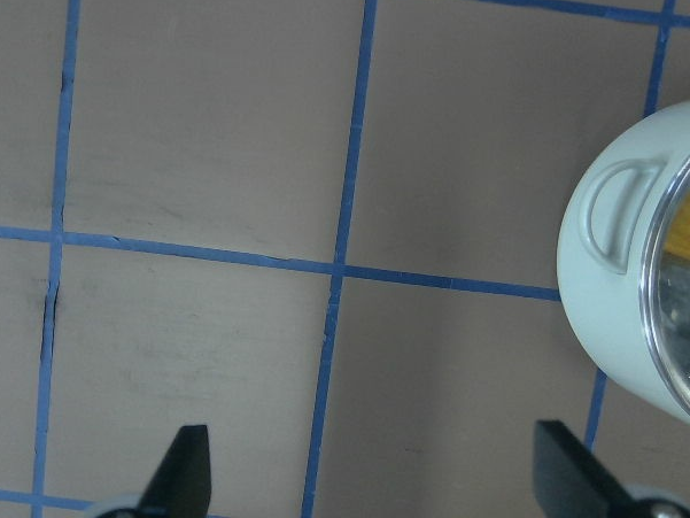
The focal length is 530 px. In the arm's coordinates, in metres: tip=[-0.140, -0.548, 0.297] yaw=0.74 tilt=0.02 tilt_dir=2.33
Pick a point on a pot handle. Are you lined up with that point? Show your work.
Pot handle: at (648, 170)
Spot straight below the gripper: (340, 282)
Gap right in the image ~ 0.196 m
Gap up in the image ~ 0.087 m
Image right, in the arm's axes = (cos(yaw), sin(yaw)) = (cos(0.74), sin(0.74)) = (0.738, 0.674)
Image up, in the arm's axes = (-sin(yaw), cos(yaw)) = (-0.674, 0.738)
Move = gap right * image right + gap up * image up = 0.196 * (0.738, 0.674) + 0.087 * (-0.674, 0.738) = (0.086, 0.196) m
Goal = tip + move = (-0.140, -0.548) + (0.086, 0.196) = (-0.054, -0.352) m
Length of the move = sqrt(0.086**2 + 0.196**2) = 0.214 m
Lined up (within 0.02 m)? 0.214 >= 0.02, so no
